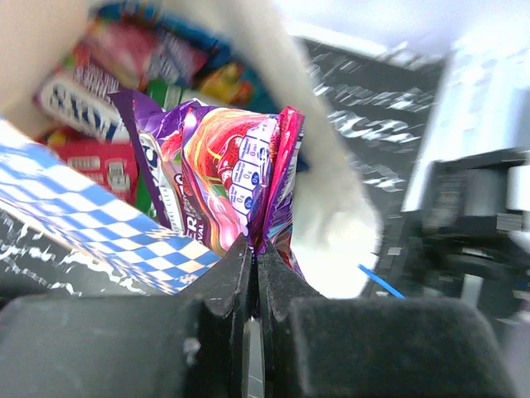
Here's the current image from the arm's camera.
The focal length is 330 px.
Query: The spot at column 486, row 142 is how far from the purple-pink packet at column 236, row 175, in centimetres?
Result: 39.3 cm
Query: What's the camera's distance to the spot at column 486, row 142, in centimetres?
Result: 39.1 cm
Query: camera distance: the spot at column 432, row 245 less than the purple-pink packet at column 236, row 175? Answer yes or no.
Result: No
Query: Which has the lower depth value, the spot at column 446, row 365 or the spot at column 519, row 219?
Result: The spot at column 446, row 365
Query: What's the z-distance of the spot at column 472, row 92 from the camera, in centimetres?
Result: 41.6 cm
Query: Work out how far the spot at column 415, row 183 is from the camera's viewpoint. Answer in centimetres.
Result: 38.0 cm
